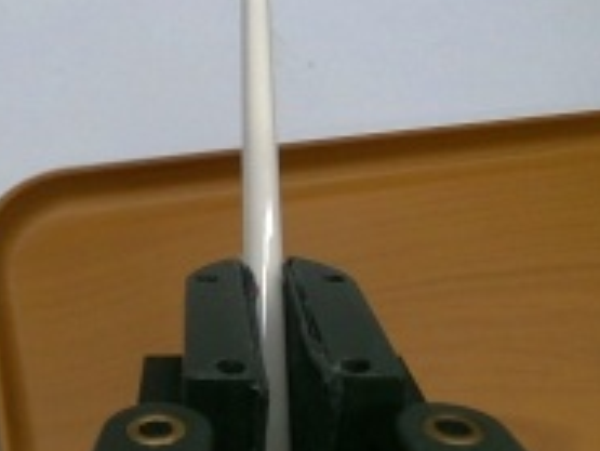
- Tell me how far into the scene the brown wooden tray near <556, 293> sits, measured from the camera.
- 25.6 centimeters
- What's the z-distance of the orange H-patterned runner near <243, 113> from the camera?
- no orange H-patterned runner in view
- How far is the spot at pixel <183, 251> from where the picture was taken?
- 23.0 centimeters
